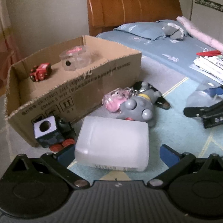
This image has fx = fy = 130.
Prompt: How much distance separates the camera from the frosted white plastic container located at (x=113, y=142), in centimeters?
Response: around 13 centimeters

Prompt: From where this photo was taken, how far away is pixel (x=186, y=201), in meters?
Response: around 0.04 meters

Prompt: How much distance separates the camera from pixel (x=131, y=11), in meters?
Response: around 1.04 meters

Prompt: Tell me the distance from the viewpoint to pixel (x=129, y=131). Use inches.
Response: around 6 inches

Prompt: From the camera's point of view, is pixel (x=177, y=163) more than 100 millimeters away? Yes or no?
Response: no

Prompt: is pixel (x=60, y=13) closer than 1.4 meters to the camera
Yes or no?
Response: yes

